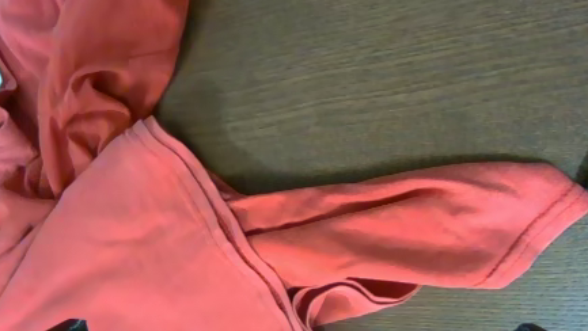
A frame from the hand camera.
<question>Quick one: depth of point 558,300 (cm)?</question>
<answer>24.0 cm</answer>
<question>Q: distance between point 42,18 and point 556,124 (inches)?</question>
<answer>14.4 in</answer>
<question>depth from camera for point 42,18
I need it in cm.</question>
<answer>34.5 cm</answer>
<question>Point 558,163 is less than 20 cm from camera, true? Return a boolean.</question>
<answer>False</answer>
